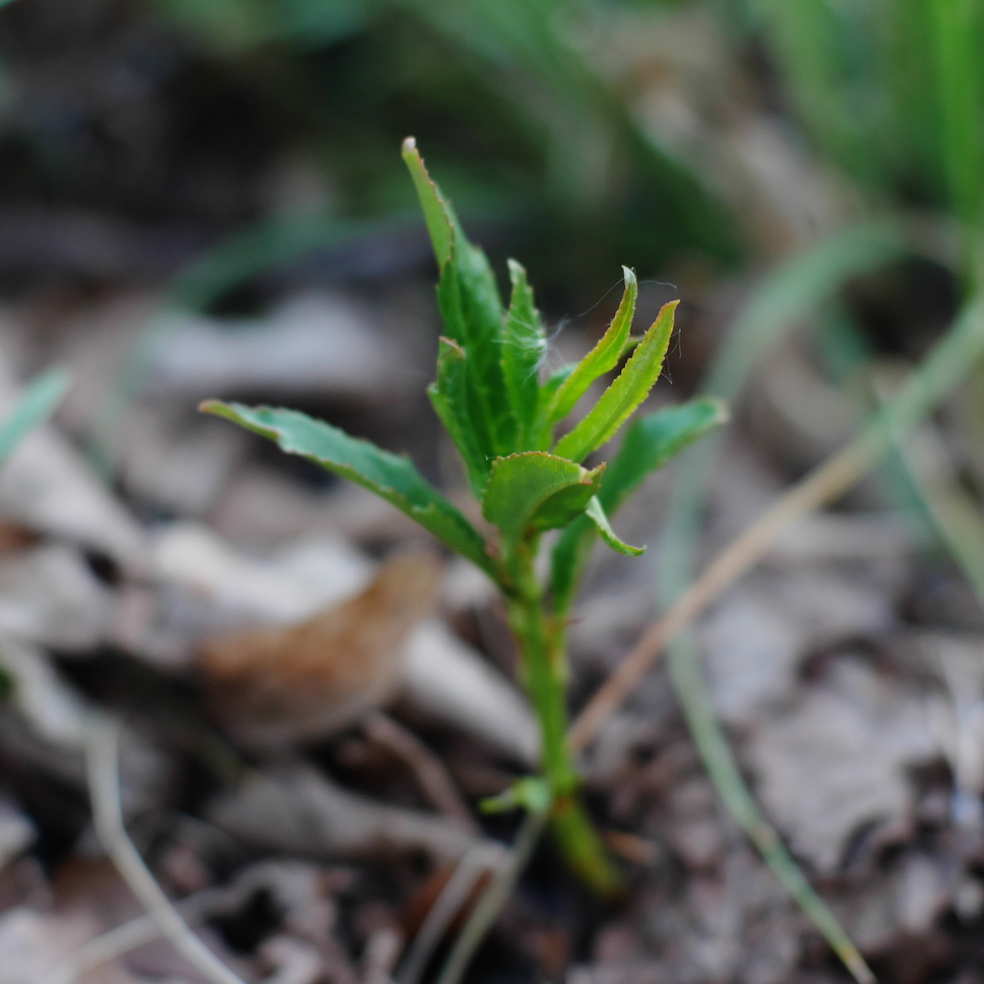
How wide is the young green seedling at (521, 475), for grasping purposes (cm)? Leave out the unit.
5.1
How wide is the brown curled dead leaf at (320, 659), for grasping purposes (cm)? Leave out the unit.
1.4
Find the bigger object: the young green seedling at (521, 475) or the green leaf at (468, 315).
young green seedling
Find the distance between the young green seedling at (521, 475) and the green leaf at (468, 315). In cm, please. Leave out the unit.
1.8
